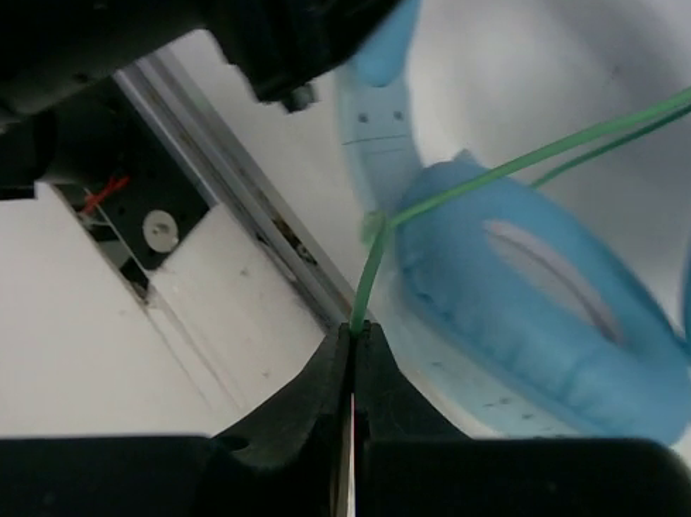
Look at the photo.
### The point at [320, 37] or the point at [31, 262]: which one is farther away from the camera?
1) the point at [31, 262] 2) the point at [320, 37]
1

### Does the point at [380, 65] appear deeper in the image than the point at [199, 51]?
1) No 2) Yes
1

### Is the point at [107, 247] nearer to the camera than the point at [614, 65], or the other way round?
1) the point at [614, 65] 2) the point at [107, 247]
1

### Could you estimate how far the point at [564, 416] is from the camera?
1) 16.4 centimetres 2) 10.4 centimetres 3) 26.0 centimetres 4) 6.6 centimetres
1

### Length of the straight line joining the point at [31, 262] and the point at [564, 416]?
1) 25.7 centimetres 2) 45.5 centimetres 3) 14.5 centimetres
2

### Estimate the real-world distance between the point at [199, 51] and the point at [614, 65].
1) 17.1 centimetres 2) 39.3 centimetres 3) 25.9 centimetres
3

